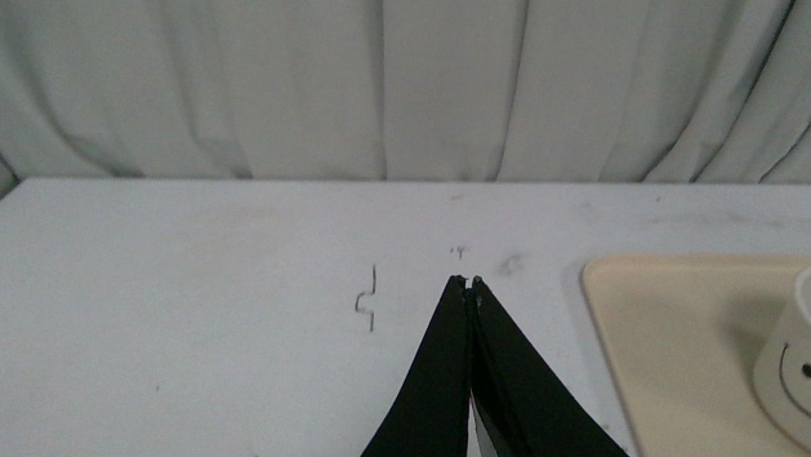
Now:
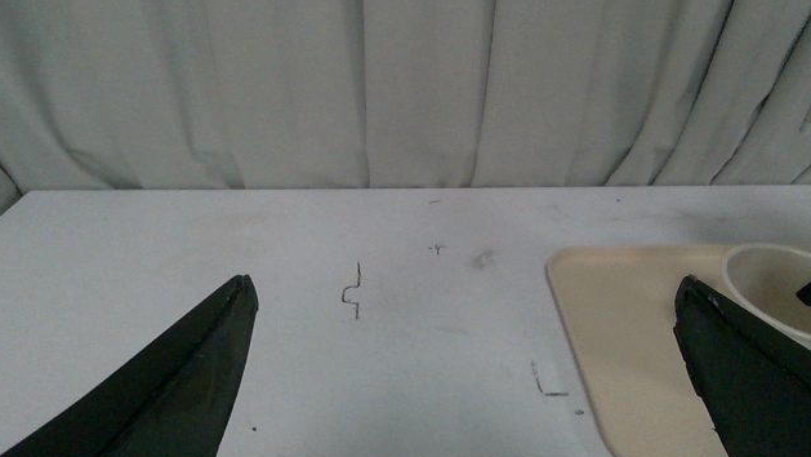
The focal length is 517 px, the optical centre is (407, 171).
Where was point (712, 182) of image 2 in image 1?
[763, 179]
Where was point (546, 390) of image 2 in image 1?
hidden
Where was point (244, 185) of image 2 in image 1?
[251, 174]
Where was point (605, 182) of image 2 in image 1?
[643, 178]
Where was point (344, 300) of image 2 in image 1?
[358, 308]
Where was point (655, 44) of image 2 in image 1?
[711, 27]
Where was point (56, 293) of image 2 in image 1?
[47, 293]
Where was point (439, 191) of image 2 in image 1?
[461, 186]
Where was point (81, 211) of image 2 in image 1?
[79, 201]
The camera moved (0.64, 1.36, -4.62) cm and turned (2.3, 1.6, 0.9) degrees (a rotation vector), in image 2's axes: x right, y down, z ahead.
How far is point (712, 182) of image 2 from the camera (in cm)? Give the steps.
In image 1: (763, 179)
Lens distortion: small
Corrected for the turn = (763, 179) rotated by (-2.3, -1.6, -0.9) degrees = (743, 194)
Shift in x = 743 - 712 = 31 px
Pixels from centre = 743 - 407 = 336 px
Depth = (focal length · move right - pixels from centre · move ahead) / shift = (517 · 0.64 - 336 · (-4.62)) / 31 = (330.88 - (-1552.32)) / 31 = 1883.2 / 31 = 60.7 cm
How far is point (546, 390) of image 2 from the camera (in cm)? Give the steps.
In image 1: hidden, so can't triangulate
Estimated depth ≈ 37.0 cm
